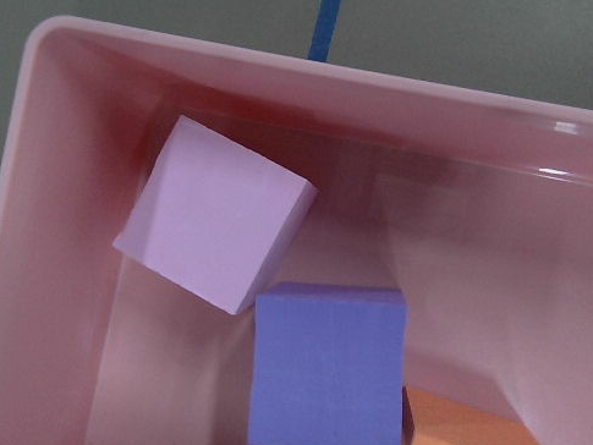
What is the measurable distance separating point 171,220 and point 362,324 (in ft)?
0.294

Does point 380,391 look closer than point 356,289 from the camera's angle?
Yes

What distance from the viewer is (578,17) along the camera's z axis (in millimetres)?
275

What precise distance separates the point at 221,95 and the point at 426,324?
150mm

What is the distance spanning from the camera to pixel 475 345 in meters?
0.281

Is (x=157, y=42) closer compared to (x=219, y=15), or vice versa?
(x=157, y=42)

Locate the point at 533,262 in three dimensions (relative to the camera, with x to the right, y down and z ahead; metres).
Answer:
(0.116, 0.019, 0.277)

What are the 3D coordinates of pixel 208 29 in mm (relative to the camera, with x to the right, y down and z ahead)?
(-47, -103, 297)

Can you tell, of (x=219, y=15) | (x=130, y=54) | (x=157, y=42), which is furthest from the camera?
(x=219, y=15)

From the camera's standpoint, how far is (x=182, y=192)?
0.237 meters

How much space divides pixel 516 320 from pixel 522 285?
18mm

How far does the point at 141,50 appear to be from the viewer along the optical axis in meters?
0.210

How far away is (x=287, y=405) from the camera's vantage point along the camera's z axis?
0.756ft

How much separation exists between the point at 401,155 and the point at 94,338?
0.599ft

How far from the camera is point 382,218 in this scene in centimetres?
28.5

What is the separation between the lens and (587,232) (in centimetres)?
27.3

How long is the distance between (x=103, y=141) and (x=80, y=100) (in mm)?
28

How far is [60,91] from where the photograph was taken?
0.728ft

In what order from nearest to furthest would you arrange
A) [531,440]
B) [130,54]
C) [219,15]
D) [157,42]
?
[157,42] → [130,54] → [531,440] → [219,15]

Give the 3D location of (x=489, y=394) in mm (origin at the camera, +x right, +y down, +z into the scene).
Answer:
(95, 85, 281)

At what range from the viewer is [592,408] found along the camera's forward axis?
275 mm

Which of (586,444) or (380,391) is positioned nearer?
(380,391)

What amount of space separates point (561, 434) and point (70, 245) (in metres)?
0.249
